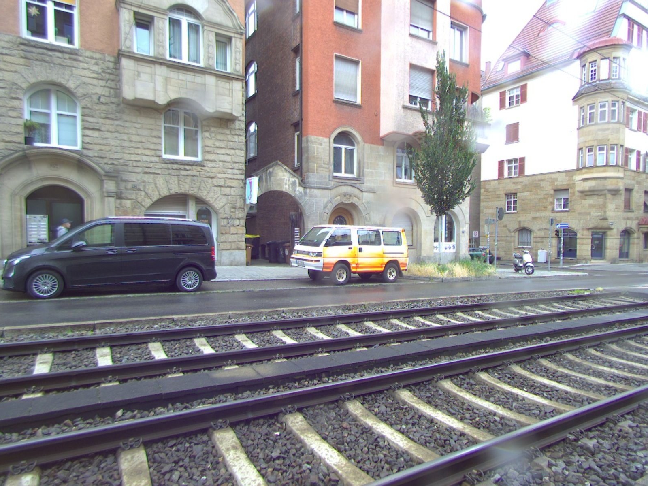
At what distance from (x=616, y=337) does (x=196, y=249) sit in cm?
939

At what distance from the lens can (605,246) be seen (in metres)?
33.0

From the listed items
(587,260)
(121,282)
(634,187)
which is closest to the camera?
(121,282)

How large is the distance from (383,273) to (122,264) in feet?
28.0

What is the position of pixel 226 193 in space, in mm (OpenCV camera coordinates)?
(-3903, -1901, 15836)

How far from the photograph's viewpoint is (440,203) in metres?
17.0

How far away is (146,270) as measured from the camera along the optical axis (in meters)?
9.98

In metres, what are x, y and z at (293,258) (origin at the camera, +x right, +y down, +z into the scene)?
(-1.03, 0.52, 13.42)

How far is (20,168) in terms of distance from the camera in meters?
12.4

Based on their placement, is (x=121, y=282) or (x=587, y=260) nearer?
(x=121, y=282)

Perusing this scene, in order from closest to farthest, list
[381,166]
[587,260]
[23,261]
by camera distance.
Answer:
[23,261] < [381,166] < [587,260]

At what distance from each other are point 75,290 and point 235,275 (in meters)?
4.83

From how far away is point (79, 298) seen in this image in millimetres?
9166

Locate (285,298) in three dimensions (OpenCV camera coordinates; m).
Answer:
(-0.93, 1.28, 9.49)

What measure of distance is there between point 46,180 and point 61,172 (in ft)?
1.65

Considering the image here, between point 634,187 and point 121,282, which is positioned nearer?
point 121,282

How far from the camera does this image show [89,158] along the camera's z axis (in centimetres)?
1301

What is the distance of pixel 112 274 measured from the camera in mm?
9668

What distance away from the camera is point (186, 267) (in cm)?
1050

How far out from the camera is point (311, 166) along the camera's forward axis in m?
17.9

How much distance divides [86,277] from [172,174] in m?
6.32

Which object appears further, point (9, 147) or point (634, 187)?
point (634, 187)

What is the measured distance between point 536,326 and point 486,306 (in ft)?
9.44
